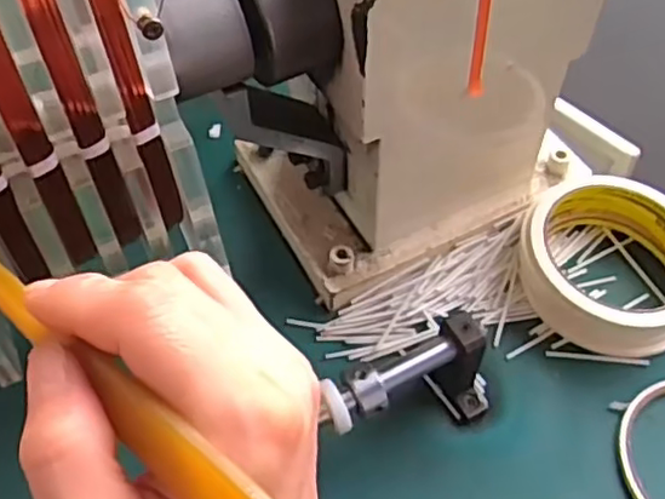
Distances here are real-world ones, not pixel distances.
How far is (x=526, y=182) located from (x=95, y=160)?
267 mm

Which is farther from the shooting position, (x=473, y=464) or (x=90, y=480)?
(x=473, y=464)

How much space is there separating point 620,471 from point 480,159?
169 mm

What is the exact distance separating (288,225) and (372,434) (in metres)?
0.125

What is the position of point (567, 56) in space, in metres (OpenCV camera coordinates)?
(0.117, -0.097, 0.357)

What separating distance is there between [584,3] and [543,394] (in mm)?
193

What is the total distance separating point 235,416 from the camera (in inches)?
6.29

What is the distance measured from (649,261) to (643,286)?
0.050ft

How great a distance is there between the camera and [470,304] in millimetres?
404

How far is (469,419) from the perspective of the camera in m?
0.368

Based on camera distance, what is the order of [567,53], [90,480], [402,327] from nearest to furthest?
[90,480]
[567,53]
[402,327]

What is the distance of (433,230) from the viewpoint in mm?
415

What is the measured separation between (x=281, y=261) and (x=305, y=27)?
6.36 inches

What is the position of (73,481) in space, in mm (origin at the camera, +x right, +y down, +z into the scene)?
(-57, 50, 161)

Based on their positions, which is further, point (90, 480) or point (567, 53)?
point (567, 53)

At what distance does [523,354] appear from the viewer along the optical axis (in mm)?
387

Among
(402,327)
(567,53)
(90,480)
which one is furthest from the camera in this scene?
(402,327)

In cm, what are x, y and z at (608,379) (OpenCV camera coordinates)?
(14.3, 6.6, 38.8)

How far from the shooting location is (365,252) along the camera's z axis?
408 millimetres

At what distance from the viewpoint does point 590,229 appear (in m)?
0.436

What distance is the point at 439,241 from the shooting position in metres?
0.413

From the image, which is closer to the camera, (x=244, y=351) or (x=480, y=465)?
(x=244, y=351)

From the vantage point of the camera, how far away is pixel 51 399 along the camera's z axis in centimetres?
16.7
